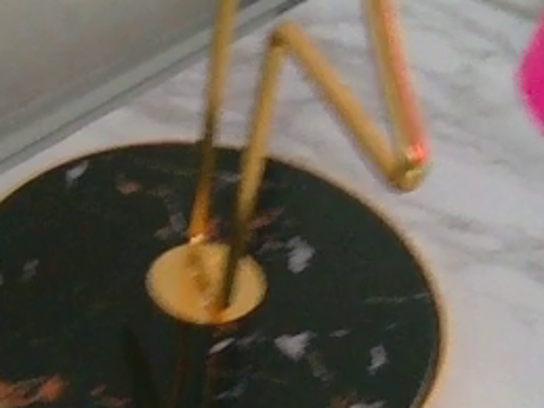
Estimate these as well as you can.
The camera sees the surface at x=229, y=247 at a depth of 24.2cm.
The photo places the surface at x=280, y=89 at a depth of 39.6cm.
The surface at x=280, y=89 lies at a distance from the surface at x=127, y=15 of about 12.3cm.
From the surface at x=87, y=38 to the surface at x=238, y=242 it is 24.5cm.
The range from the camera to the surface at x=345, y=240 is 28.2cm.
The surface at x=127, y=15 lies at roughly 46.8cm from the camera.
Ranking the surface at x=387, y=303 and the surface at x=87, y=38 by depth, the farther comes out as the surface at x=87, y=38.
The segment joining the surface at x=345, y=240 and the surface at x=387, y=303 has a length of 3.1cm.
